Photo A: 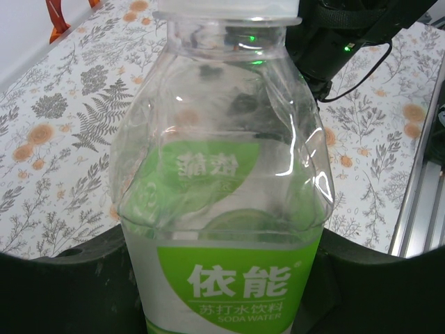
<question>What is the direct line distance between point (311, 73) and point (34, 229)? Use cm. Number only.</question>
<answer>42.6</answer>
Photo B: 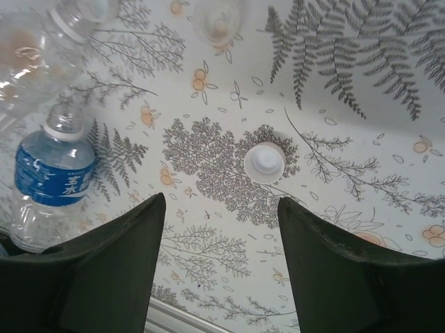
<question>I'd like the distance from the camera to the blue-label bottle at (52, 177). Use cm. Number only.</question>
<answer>23.6</answer>
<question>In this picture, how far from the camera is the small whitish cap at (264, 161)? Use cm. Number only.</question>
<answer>21.3</answer>
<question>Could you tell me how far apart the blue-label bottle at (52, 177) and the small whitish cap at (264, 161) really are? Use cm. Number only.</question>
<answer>18.3</answer>
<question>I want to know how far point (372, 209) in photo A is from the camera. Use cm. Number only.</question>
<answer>41.2</answer>
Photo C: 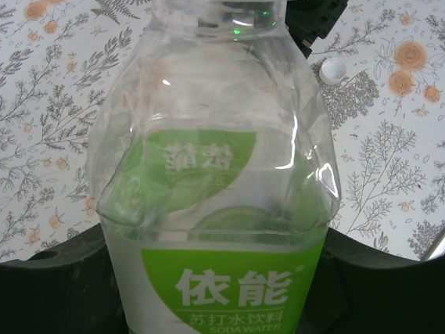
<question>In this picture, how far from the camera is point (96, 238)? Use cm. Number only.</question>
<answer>8.9</answer>
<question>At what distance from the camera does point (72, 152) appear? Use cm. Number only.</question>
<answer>36.8</answer>
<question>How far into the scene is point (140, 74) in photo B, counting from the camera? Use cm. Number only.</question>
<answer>23.4</answer>
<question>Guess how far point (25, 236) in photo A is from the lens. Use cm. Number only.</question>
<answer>39.1</answer>
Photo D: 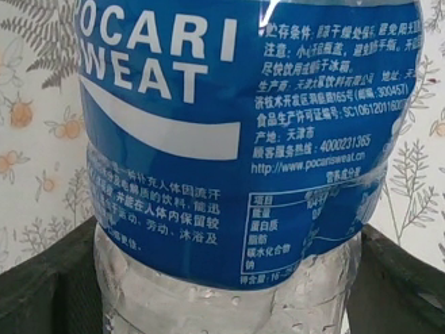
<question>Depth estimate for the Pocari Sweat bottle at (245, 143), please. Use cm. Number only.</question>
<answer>7.6</answer>
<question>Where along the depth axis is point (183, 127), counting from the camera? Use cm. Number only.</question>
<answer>7.7</answer>
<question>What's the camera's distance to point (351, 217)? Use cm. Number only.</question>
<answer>9.5</answer>
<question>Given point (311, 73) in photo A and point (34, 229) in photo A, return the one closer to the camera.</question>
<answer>point (311, 73) in photo A</answer>
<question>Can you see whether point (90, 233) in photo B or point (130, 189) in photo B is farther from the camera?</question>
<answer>point (130, 189) in photo B</answer>
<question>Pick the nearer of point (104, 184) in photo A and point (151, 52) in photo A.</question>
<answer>point (104, 184) in photo A</answer>
